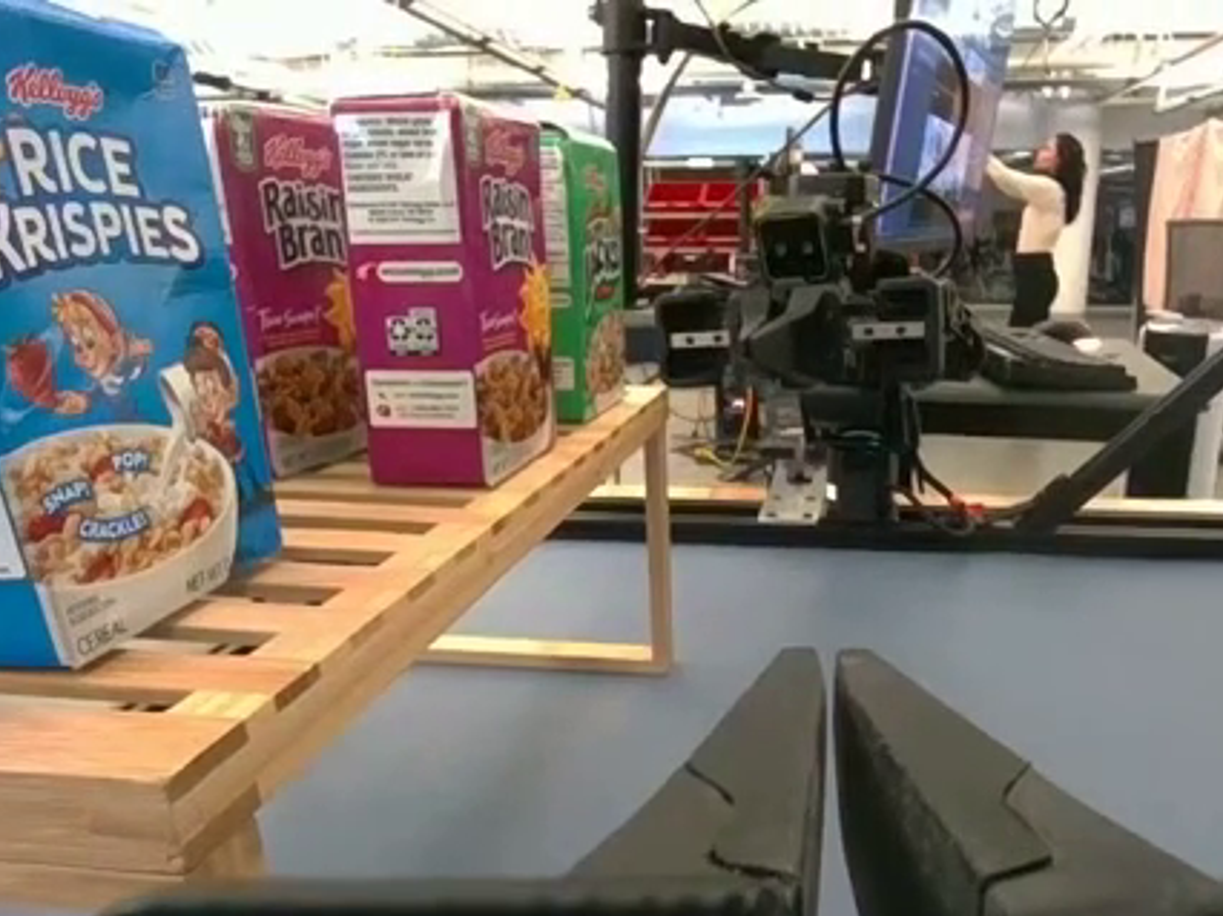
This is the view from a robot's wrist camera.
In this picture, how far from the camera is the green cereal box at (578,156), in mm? 387mm
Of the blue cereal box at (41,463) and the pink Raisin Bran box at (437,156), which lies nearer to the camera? the blue cereal box
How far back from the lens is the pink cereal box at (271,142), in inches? 12.0in
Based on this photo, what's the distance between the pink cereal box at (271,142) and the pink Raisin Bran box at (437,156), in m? 0.073m
